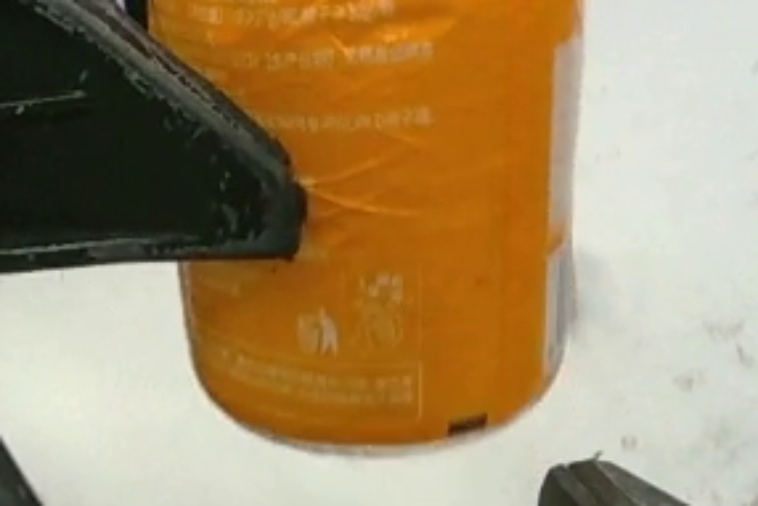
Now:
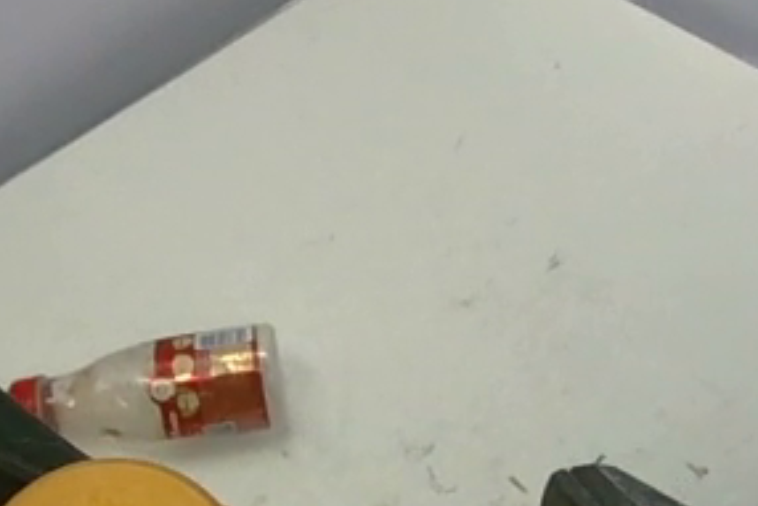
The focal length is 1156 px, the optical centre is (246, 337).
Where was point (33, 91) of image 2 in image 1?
hidden
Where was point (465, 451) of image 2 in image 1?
out of view
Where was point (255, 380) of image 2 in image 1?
hidden
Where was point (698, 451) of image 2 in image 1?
out of view
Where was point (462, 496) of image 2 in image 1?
out of view
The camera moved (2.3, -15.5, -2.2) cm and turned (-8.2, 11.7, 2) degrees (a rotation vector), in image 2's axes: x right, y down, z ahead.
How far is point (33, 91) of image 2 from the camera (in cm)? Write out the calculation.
In image 1: hidden, so can't triangulate
Estimated depth ≈ 80.0 cm
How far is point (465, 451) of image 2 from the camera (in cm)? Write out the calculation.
In image 1: out of view, so can't triangulate
Estimated depth ≈ 61.5 cm
